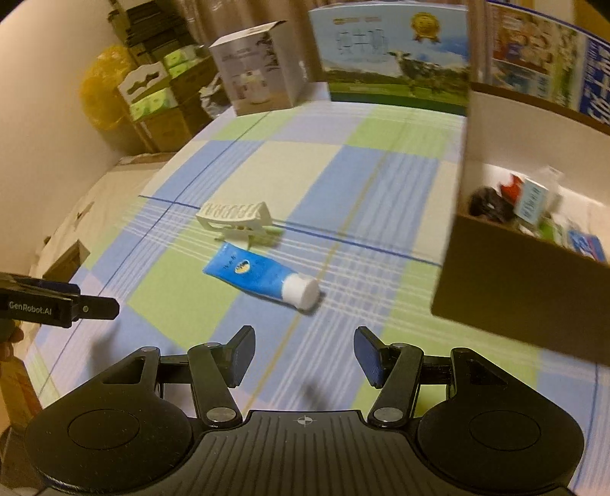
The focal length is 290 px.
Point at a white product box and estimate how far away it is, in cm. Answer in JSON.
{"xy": [259, 73], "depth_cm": 46.6}
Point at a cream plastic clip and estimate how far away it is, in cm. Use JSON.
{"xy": [238, 221], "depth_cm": 29.3}
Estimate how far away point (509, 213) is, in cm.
22.1
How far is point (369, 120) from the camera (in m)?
0.433
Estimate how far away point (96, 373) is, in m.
0.257
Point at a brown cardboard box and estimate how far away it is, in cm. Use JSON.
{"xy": [522, 290], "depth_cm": 14.3}
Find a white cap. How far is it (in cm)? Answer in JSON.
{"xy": [300, 291], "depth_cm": 23.8}
